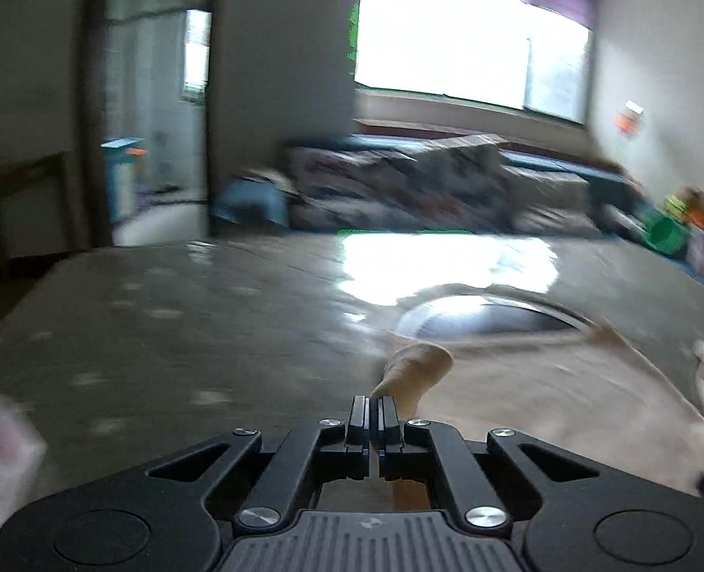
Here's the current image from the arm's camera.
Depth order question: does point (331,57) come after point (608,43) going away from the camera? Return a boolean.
False
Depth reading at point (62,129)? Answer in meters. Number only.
1.75
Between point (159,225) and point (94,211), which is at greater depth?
point (159,225)
